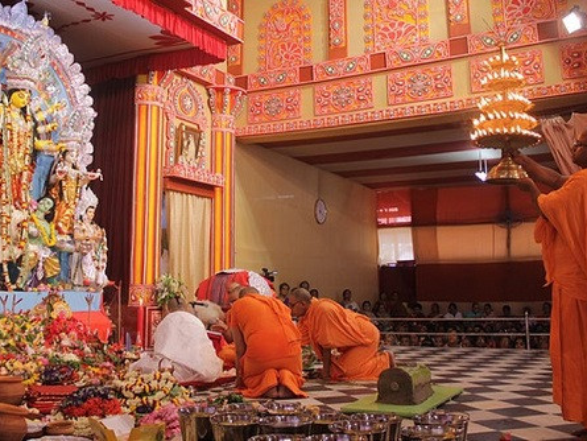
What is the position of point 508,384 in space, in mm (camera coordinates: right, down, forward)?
(2068, 1582, 6314)

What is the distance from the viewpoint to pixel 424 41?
9899 mm

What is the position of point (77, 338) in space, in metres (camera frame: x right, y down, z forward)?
(-2.10, 1.15, 6.19)

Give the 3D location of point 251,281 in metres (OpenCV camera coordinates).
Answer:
(-0.59, 0.86, 9.00)

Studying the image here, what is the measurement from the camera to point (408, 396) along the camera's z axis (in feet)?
15.6

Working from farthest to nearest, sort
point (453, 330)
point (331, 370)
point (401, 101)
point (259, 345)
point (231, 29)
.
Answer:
point (453, 330) → point (401, 101) → point (231, 29) → point (331, 370) → point (259, 345)

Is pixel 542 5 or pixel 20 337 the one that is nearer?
pixel 20 337

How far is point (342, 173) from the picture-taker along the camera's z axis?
14241 millimetres

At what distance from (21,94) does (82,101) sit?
87 cm

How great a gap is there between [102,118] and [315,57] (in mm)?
3743

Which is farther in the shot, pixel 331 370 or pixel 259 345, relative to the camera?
pixel 331 370

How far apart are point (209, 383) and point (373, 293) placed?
399 inches

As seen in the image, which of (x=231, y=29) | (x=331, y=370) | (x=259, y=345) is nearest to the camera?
(x=259, y=345)

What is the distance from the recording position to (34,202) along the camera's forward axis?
22.4ft

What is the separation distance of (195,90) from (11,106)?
12.7 feet

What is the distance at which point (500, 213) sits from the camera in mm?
14238

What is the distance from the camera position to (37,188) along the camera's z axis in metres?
7.07

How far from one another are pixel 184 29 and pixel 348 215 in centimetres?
761

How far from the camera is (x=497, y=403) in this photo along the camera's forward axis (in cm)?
521

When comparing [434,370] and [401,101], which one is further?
[401,101]

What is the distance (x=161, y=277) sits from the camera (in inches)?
333

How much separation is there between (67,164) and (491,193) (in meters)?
10.0

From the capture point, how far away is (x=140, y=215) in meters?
8.51
